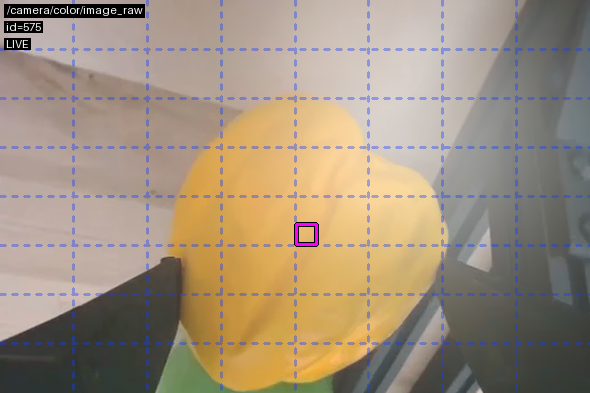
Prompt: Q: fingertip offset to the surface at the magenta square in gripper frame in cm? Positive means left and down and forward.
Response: (0.5, -1.8, -1.2)

